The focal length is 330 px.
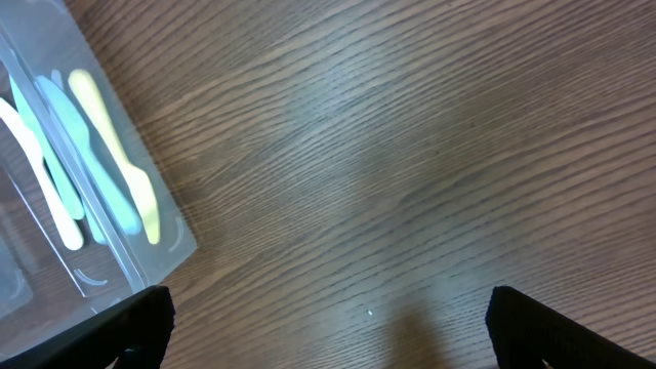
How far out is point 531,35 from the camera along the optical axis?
24.9cm

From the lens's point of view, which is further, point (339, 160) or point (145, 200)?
point (145, 200)

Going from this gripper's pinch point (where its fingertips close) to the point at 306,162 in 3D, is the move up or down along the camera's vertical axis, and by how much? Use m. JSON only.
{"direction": "up", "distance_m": 0.053}

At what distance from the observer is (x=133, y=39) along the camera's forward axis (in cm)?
30.1

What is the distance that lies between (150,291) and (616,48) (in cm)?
32.8

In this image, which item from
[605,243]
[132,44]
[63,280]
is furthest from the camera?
[63,280]

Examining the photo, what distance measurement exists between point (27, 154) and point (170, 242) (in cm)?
17.5

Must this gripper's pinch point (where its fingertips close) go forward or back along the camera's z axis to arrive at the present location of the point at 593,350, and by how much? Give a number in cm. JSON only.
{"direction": "back", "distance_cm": 3.5}

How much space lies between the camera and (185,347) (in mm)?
358

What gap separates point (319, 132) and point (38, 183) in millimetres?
308

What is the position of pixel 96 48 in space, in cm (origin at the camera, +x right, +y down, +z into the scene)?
(-21.4, -12.6, 30.9)

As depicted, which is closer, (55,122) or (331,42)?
(331,42)

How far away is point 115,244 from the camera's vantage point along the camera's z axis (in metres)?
0.34

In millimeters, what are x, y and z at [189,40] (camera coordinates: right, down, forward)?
(-120, -127, 293)

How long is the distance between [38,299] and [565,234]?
0.55m

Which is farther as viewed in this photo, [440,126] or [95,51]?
[95,51]

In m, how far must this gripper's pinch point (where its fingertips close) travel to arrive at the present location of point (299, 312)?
0.25

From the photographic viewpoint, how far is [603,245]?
26.8cm

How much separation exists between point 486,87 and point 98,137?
351mm

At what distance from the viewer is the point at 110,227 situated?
334 mm

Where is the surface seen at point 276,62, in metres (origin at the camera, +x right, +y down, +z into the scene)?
(-0.042, -0.104, 0.284)

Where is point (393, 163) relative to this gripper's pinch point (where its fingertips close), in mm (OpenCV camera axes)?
(58, -52, 189)

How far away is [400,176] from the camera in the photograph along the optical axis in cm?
28.5

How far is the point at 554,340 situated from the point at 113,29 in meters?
0.38

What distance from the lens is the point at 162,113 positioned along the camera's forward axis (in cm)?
31.0

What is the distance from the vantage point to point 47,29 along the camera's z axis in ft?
1.02

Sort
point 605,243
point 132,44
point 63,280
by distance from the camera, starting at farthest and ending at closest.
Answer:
point 63,280 > point 132,44 > point 605,243
